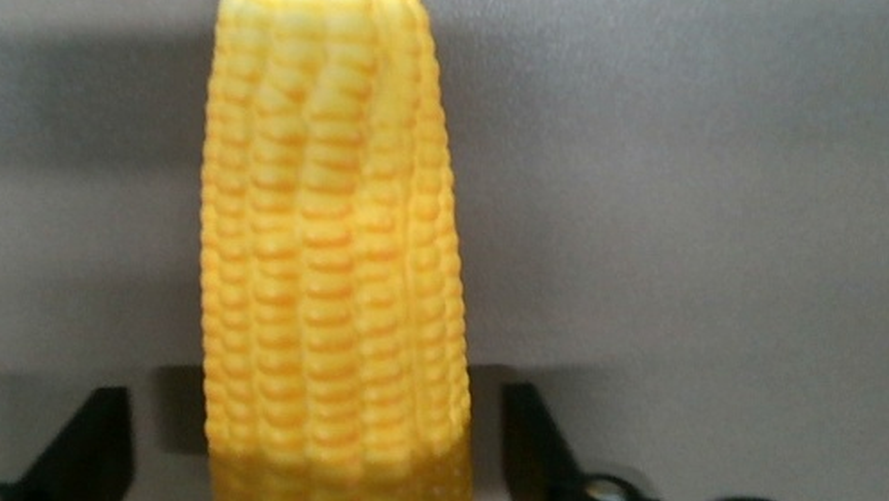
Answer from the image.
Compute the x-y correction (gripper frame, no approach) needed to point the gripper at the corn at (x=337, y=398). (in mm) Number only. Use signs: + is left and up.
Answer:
-6, +24
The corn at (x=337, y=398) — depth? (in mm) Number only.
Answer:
115
